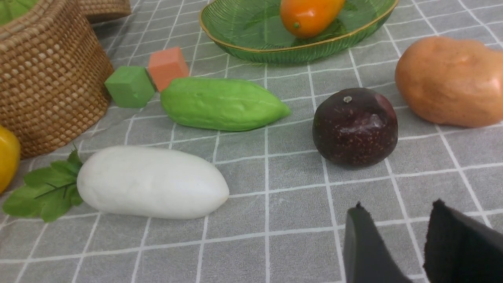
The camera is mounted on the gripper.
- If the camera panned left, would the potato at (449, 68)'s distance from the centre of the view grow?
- Yes
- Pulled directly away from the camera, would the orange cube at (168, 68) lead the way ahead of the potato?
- Yes
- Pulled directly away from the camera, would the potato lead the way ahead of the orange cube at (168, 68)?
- No
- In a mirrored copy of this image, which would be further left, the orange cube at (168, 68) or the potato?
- The potato
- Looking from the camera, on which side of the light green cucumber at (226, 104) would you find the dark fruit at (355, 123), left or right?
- Right
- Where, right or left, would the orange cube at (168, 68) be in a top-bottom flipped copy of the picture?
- Left
